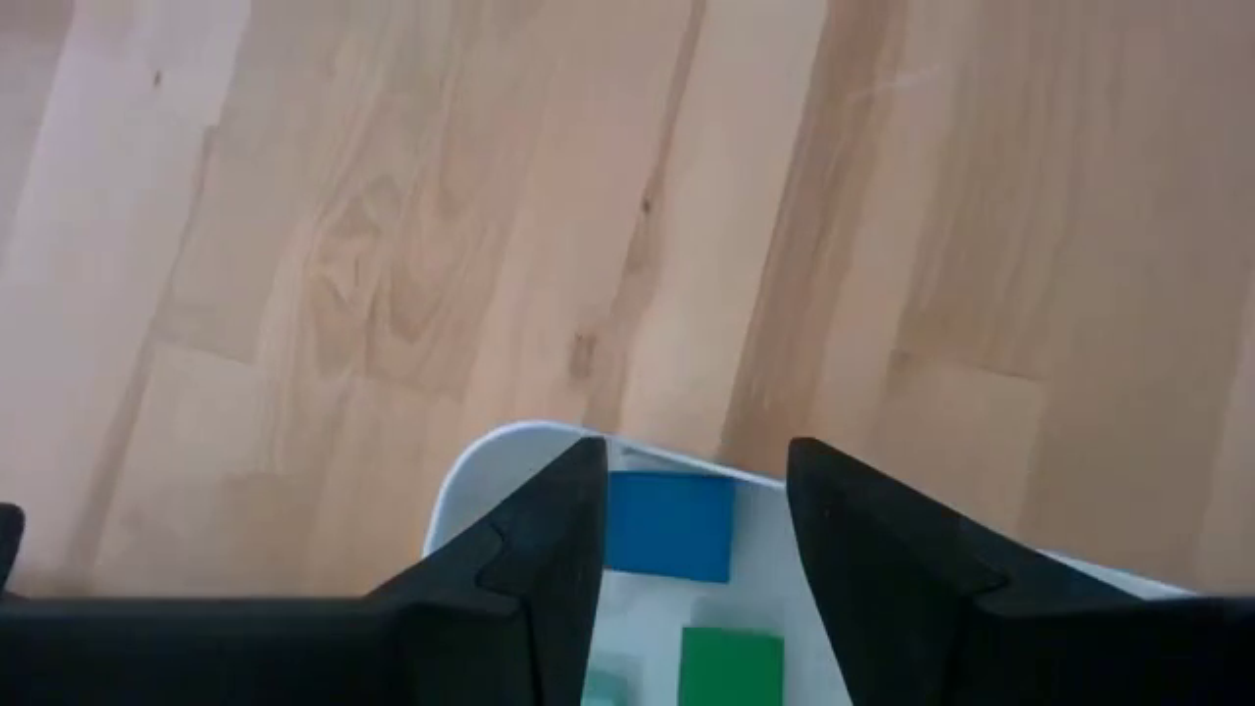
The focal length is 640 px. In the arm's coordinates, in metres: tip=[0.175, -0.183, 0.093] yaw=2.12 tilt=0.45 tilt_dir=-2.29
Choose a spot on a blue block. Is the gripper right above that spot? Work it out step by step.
Blue block: at (669, 528)
Going straight down, the gripper lands at: (710, 440)
Gap right in the image: about -0.012 m
Gap up in the image: about -0.025 m
Image right, in the arm's axes = (cos(yaw), sin(yaw)) = (cos(2.12), sin(2.12)) = (-0.522, 0.853)
Image up, in the arm's axes = (-sin(yaw), cos(yaw)) = (-0.853, -0.522)
Move = gap right * image right + gap up * image up = -0.012 * (-0.522, 0.853) + (-0.025) * (-0.853, -0.522) = (0.028, 0.003) m
Target = tip + move = (0.175, -0.183) + (0.028, 0.003) = (0.203, -0.180) m
Length of the move = sqrt(0.028^2 + 0.003^2) = 0.028 m
Lined up (within 0.02 m)? 0.028 >= 0.02, so no
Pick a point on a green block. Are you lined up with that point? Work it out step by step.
Green block: at (730, 659)
Going straight down, the gripper lands at: (710, 440)
Gap right in the image: about 0.006 m
Gap up in the image: about -0.069 m
Image right, in the arm's axes = (cos(yaw), sin(yaw)) = (cos(2.12), sin(2.12)) = (-0.522, 0.853)
Image up, in the arm's axes = (-sin(yaw), cos(yaw)) = (-0.853, -0.522)
Move = gap right * image right + gap up * image up = 0.006 * (-0.522, 0.853) + (-0.069) * (-0.853, -0.522) = (0.056, 0.041) m
Target = tip + move = (0.175, -0.183) + (0.056, 0.041) = (0.231, -0.142) m
Length of the move = sqrt(0.056^2 + 0.041^2) = 0.069 m
Lined up (within 0.02 m)? 0.069 >= 0.02, so no
